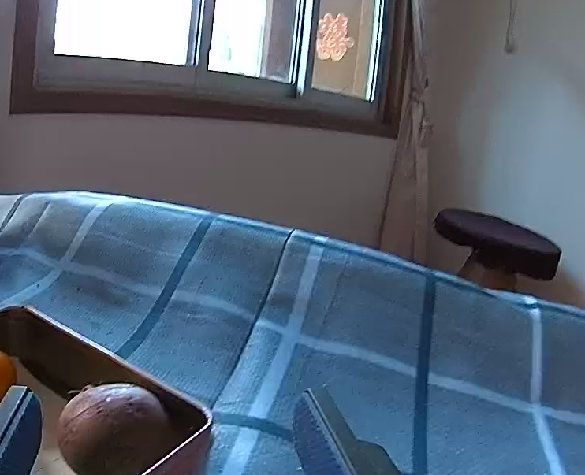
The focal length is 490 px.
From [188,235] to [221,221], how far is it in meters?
0.035

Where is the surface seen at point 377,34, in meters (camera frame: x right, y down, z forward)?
(0.450, -0.962, 2.168)

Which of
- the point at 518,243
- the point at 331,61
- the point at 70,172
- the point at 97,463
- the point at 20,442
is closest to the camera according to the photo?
the point at 20,442

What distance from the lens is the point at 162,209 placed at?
1.459 feet

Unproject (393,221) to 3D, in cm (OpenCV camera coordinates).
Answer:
(51.6, -8.2, 243.3)

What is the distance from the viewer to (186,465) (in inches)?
6.96

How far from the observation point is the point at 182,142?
140.7cm

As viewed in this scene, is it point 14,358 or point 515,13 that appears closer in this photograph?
point 14,358

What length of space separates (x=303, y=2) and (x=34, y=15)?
3.599 ft

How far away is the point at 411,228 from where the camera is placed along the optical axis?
240.1 centimetres

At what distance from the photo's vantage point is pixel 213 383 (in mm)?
291

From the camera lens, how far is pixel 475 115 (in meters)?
2.366

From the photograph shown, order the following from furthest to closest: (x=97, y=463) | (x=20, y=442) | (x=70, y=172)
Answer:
1. (x=70, y=172)
2. (x=97, y=463)
3. (x=20, y=442)

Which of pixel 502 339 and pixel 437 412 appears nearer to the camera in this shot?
pixel 437 412

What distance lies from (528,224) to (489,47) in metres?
0.903

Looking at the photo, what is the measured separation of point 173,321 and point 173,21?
1.293m

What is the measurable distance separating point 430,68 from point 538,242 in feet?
3.232

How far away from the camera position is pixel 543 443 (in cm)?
28.7

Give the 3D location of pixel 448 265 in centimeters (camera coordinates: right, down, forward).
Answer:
(79.4, 12.9, 234.5)

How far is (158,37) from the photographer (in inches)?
53.13

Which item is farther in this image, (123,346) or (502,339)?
(502,339)

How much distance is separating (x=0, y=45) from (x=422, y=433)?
112.3 cm

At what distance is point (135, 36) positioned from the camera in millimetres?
1288
